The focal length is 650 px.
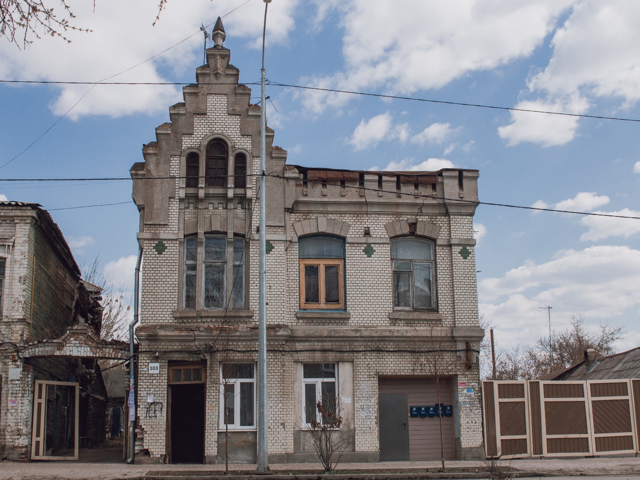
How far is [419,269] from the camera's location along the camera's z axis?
18897 millimetres

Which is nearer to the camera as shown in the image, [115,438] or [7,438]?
[7,438]

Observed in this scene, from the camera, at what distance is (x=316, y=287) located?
18.4m

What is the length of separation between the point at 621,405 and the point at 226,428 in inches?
453

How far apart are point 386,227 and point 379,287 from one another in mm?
1751

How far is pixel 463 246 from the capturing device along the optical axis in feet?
61.9

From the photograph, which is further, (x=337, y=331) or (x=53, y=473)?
(x=337, y=331)

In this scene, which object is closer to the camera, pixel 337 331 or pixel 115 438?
pixel 337 331

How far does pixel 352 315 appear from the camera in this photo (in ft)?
59.3

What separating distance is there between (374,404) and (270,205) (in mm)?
6136

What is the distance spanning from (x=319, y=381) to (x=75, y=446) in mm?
7253

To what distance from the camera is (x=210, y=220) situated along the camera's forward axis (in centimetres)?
1803

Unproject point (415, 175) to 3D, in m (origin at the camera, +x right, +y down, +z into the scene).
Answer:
(2.80, -1.89, 19.09)

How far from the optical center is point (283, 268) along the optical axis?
58.6ft

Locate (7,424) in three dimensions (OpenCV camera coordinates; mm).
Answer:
(-8090, 4768, 17028)

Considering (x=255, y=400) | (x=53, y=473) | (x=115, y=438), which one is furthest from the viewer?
(x=115, y=438)

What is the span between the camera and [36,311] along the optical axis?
19.1 metres

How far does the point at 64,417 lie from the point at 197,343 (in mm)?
9693

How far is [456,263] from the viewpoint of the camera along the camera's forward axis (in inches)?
738

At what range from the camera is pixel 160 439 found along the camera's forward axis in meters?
16.7

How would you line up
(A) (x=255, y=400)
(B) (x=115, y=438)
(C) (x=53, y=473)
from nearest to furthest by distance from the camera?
(C) (x=53, y=473) < (A) (x=255, y=400) < (B) (x=115, y=438)

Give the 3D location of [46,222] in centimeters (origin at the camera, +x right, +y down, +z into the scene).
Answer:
(-795, -52, 1906)

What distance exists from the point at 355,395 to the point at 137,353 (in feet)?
19.3
